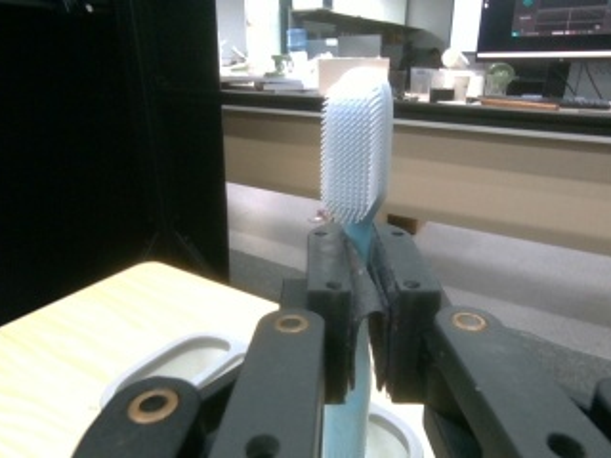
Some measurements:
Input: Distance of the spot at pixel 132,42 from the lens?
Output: 1.223 metres
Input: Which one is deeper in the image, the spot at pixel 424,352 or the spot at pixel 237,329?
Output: The spot at pixel 237,329
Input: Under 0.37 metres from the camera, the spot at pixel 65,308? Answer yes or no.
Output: No
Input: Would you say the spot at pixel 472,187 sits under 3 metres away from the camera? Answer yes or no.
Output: Yes
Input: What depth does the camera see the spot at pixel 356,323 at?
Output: 0.080 metres
